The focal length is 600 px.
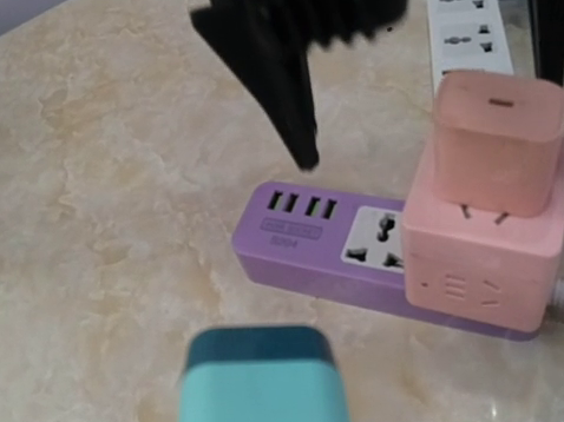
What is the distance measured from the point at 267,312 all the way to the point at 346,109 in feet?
0.513

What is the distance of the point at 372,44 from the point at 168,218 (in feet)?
0.654

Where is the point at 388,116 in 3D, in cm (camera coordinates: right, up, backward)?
(6.9, 6.2, -38.6)

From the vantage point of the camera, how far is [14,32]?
23.92 inches

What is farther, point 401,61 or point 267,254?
point 401,61

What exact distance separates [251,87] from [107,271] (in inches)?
7.37

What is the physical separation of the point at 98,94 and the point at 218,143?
0.468ft

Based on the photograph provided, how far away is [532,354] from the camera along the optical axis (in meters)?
0.267

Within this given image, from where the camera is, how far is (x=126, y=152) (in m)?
0.427

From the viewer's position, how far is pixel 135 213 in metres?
0.386

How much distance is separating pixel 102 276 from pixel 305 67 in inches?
7.50

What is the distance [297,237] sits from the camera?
30.4 centimetres

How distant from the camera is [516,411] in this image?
253mm

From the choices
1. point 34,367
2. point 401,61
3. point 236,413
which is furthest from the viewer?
point 401,61

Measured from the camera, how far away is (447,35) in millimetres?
376

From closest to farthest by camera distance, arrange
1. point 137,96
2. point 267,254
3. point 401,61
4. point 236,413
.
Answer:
point 236,413
point 267,254
point 401,61
point 137,96

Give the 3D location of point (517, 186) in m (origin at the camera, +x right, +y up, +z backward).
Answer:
(0.080, 0.008, -0.197)

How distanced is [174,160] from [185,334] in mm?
137

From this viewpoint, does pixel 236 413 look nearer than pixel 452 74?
Yes

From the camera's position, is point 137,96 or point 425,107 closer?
point 425,107

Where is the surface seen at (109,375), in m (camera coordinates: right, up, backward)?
(-0.094, -0.090, -0.314)

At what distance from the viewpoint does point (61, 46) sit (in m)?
0.556

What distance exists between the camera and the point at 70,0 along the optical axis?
619mm
